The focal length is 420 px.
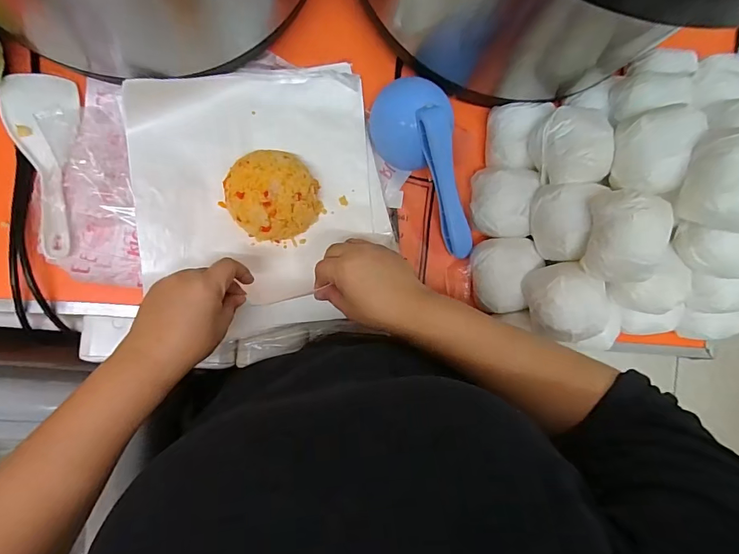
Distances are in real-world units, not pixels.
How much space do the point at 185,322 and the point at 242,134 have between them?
0.739 feet

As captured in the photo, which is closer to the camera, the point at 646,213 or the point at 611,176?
the point at 646,213

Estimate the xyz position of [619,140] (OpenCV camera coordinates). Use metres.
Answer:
(0.245, -0.135, 0.421)

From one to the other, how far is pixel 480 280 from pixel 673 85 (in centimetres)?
28.0

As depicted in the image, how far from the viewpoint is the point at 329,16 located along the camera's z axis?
48.5cm

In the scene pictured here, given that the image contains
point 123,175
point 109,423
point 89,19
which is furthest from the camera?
point 123,175

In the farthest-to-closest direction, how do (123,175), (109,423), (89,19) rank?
1. (123,175)
2. (89,19)
3. (109,423)

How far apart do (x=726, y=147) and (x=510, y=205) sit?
177mm

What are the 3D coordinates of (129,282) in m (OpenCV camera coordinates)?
(-0.256, 0.006, 0.432)

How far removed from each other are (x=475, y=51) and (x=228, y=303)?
35.2cm

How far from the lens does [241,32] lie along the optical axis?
0.40 meters

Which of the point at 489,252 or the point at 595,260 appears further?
the point at 489,252

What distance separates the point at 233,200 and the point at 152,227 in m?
0.09

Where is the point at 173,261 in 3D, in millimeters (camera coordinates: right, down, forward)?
(-208, -16, 432)

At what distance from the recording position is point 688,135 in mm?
391

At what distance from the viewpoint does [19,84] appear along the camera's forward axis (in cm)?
40.0

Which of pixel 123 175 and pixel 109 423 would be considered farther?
pixel 123 175

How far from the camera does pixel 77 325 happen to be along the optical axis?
17.37 inches

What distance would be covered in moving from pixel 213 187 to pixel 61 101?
0.18 metres

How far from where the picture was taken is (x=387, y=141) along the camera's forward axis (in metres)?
0.47

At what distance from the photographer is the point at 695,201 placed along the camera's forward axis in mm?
393

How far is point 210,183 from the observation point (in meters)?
0.45

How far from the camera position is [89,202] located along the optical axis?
1.366ft
